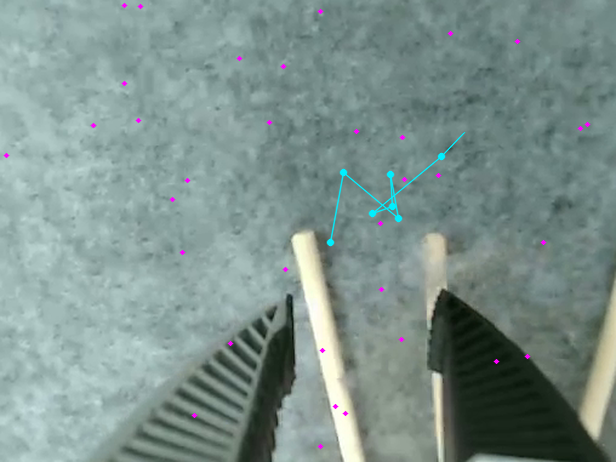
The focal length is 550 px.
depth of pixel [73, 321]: 154mm
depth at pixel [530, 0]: 125mm
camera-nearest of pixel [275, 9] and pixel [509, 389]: pixel [509, 389]
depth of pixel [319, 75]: 133mm
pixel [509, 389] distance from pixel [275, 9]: 98mm
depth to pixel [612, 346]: 140mm
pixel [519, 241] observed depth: 138mm
